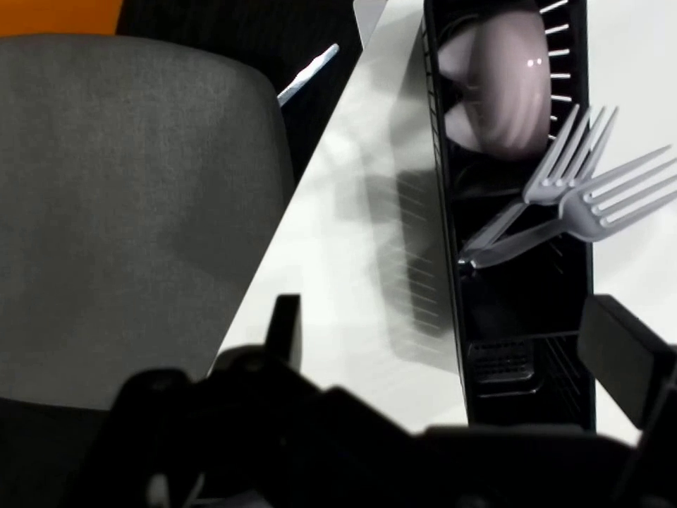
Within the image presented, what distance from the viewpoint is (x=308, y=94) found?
103.2 cm

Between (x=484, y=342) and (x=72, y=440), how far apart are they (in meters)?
1.352

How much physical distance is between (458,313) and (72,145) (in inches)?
21.58

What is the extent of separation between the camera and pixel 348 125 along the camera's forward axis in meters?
0.363

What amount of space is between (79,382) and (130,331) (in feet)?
0.391

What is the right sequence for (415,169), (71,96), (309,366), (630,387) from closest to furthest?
(630,387)
(415,169)
(309,366)
(71,96)

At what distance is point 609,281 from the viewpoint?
356mm

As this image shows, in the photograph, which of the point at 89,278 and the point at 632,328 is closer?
the point at 632,328

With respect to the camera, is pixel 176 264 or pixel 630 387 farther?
pixel 176 264

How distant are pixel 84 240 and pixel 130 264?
65mm

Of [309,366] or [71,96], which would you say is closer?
[309,366]

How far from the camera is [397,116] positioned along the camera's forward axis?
1.161ft

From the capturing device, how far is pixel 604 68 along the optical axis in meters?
0.311

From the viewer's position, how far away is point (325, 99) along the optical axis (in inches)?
40.64

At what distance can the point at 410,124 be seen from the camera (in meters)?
0.354

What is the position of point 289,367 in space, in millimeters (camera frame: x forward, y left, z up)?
(116, 11, -25)

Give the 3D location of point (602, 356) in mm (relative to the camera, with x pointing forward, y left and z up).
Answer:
(144, -74, -29)

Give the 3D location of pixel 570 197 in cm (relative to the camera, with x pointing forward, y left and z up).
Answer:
(22.7, -10.2, 2.5)

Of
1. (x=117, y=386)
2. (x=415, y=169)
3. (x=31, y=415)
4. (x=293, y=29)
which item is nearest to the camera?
(x=415, y=169)

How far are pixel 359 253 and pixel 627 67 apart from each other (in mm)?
208

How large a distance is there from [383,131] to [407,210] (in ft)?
0.191

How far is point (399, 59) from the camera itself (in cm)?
34.2

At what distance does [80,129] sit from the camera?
0.619 metres
